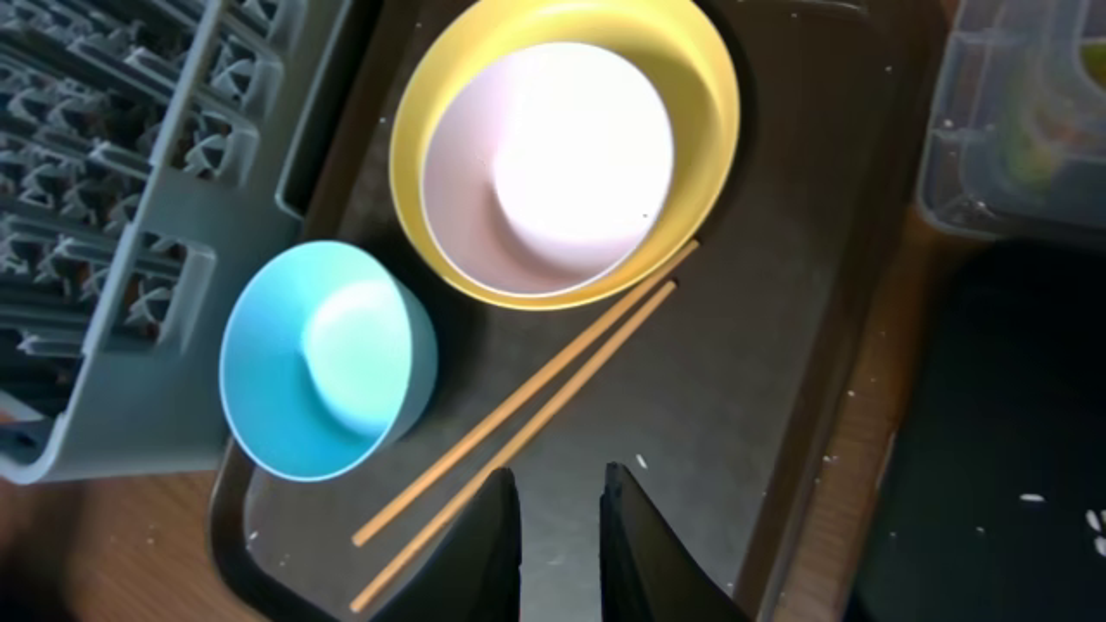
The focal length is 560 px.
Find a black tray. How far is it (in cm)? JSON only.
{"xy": [712, 396], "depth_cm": 26.1}
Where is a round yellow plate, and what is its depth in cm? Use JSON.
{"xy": [659, 31], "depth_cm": 28.5}
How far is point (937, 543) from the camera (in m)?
0.225
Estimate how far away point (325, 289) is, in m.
0.315
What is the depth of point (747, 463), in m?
0.252
